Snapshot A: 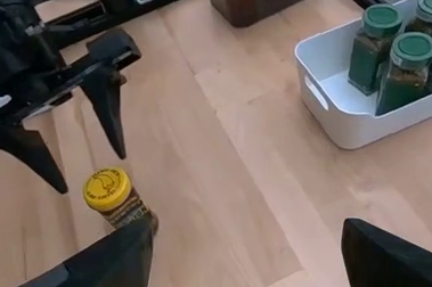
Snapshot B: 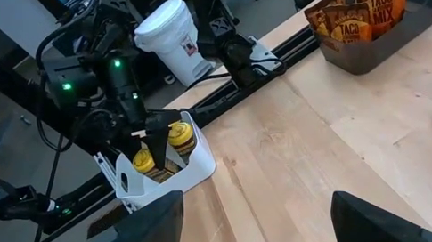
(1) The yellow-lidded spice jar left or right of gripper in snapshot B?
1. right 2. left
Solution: 2.
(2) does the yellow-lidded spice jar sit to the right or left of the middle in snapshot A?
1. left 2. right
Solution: 1.
